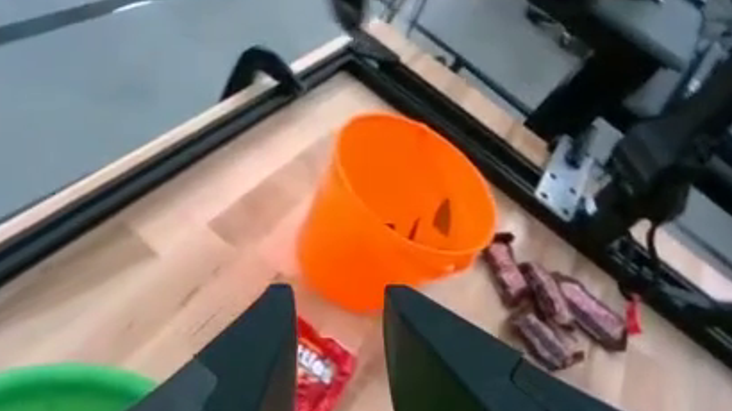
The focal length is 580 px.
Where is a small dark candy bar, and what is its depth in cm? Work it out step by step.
Pixel: (552, 306)
Edges: (530, 264), (561, 326)
Apparent size = sqrt((561 - 530)^2 + (326 - 264)^2) = 69 px
Physical size: about 6.8 cm
Depth = focal length * physical size / apparent size = 580 * 6.8 / 69 = 57.2 cm
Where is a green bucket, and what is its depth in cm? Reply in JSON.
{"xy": [72, 395], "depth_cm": 24.6}
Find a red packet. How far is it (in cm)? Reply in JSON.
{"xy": [325, 361], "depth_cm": 43.9}
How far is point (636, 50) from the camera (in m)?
0.875
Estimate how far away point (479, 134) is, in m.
0.750
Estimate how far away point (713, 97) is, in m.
0.547
